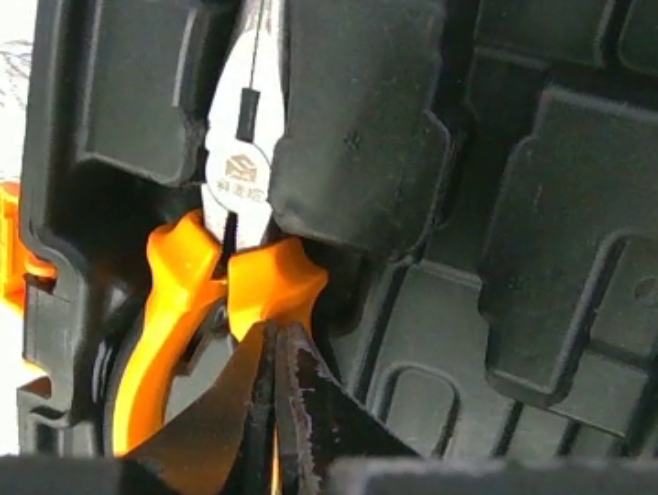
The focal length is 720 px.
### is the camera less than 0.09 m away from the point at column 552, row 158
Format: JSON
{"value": false}

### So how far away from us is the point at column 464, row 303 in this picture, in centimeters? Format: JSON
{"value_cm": 15.0}

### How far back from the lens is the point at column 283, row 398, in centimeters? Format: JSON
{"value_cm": 10.0}

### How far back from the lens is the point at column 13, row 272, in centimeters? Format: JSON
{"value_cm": 19.4}

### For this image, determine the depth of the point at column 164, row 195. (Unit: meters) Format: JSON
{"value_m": 0.163}

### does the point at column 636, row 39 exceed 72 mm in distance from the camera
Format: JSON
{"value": true}

